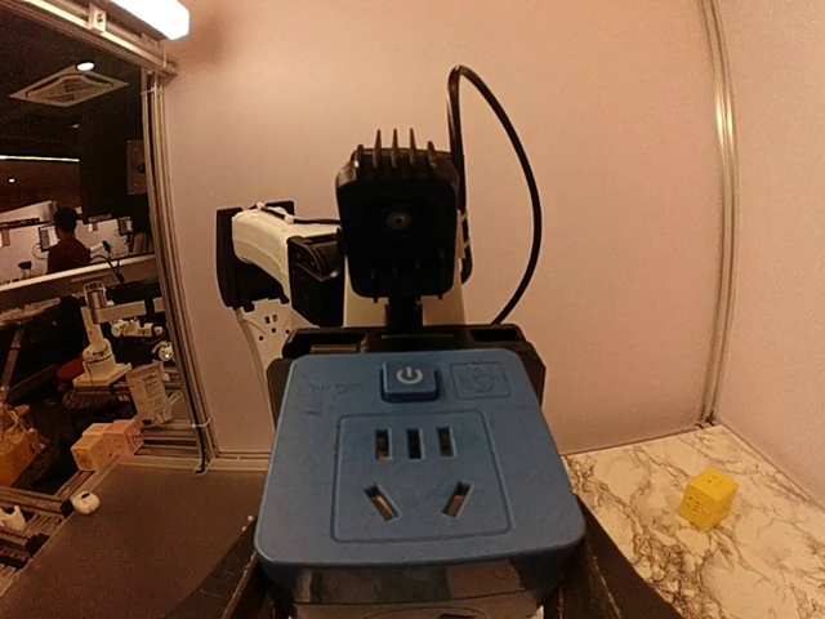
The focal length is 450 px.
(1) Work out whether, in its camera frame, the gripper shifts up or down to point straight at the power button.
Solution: Up.
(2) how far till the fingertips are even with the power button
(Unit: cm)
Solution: Approximately 2.0 centimetres.
